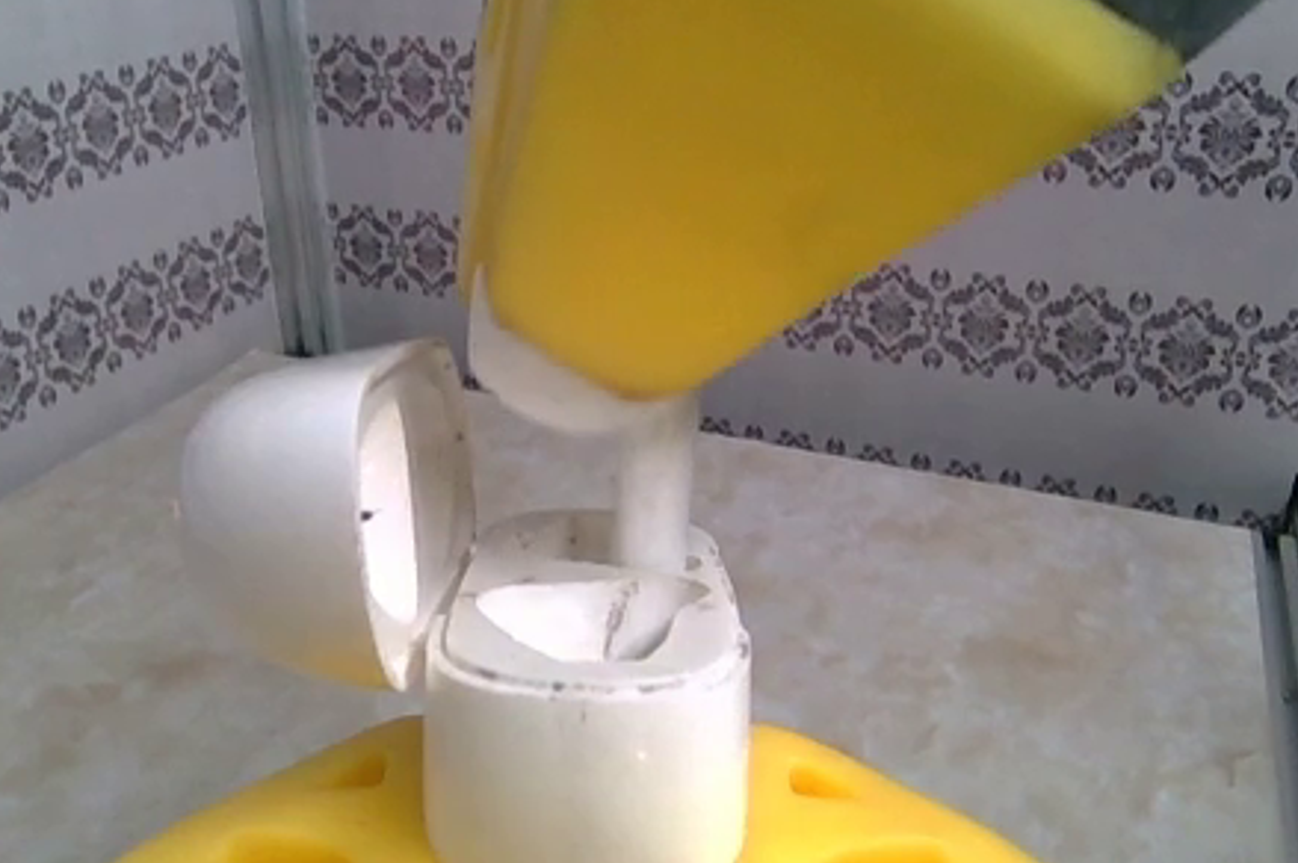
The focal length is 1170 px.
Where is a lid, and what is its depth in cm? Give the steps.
Position in the image: (311, 512)
Opposite edges: (311, 359), (351, 679)
Size in pixels = sqrt((351 - 311)**2 + (679 - 359)**2) = 322 px
Physical size ~ 2.1 cm
Distance from the camera = focal length * physical size / size in pixels = 1170 * 2.1 / 322 = 7.6 cm
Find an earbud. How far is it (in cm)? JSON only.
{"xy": [649, 497], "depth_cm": 8.0}
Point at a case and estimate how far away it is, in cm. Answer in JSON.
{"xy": [580, 793], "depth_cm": 6.6}
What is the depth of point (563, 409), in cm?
8.1
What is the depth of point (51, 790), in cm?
49.6
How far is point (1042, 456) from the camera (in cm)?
76.4
